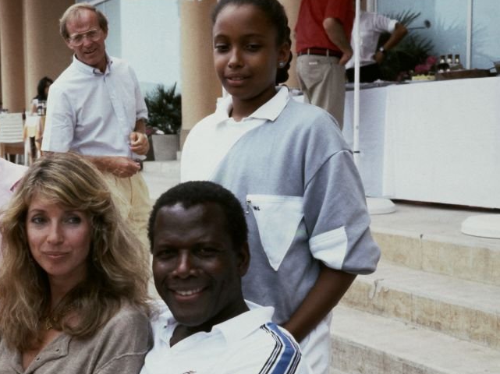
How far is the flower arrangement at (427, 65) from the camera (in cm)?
709.8
